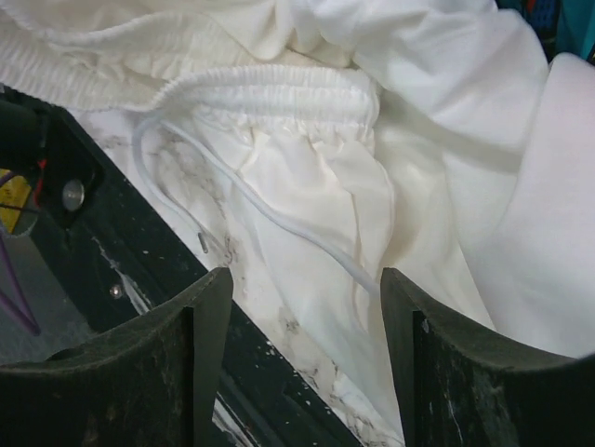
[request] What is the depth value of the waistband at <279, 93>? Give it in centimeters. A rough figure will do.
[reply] Estimated at 23 cm.
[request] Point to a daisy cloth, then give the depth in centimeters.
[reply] I can't spot any daisy cloth.
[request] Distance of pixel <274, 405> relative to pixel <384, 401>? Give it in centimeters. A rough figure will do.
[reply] Around 8 cm, point to point.
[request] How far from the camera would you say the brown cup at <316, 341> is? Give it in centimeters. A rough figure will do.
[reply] The camera can't see the brown cup from here.
